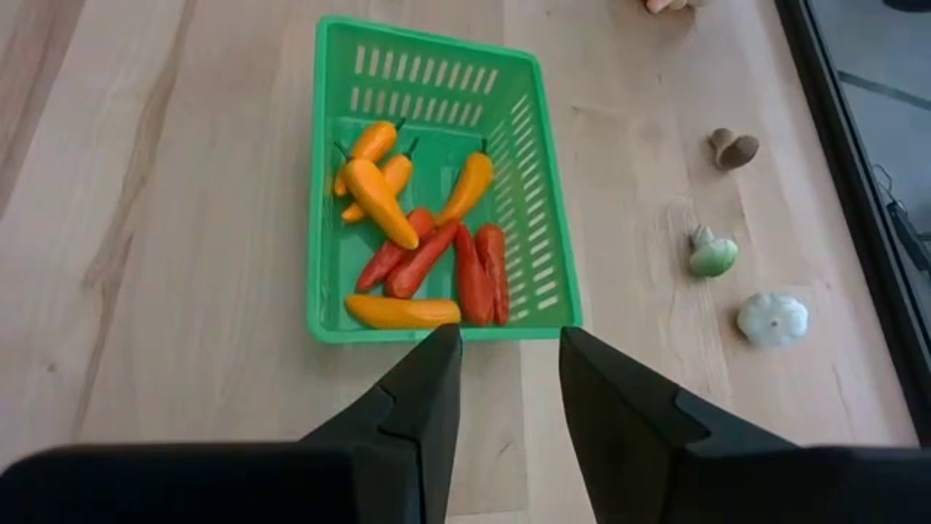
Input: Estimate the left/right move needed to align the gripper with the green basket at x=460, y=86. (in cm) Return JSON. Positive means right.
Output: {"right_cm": -1.6}
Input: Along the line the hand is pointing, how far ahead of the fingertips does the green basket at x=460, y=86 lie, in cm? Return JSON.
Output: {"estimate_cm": 17.6}
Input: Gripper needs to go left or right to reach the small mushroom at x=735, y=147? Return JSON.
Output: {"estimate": "right"}
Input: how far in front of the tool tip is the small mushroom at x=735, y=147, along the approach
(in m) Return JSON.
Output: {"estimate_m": 0.251}
